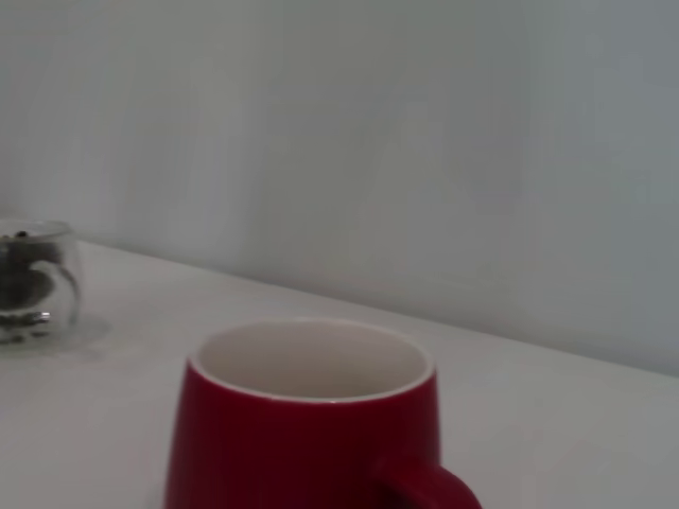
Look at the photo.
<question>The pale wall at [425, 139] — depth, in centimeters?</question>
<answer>52.7</answer>
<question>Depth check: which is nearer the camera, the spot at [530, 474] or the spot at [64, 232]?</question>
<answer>spot at [530, 474]</answer>
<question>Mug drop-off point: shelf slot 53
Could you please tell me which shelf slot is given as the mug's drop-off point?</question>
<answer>The mug's drop-off point is shelf slot 53.</answer>
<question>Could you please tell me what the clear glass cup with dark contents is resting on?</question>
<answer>The clear glass cup is resting on a white surface.</answer>
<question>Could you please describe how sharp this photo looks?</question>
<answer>The photo looks soft and somewhat blurry.</answer>
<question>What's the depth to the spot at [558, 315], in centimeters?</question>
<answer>50.1</answer>
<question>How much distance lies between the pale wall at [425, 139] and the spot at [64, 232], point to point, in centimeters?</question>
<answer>28.3</answer>
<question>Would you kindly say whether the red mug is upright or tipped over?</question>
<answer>It is upright.</answer>
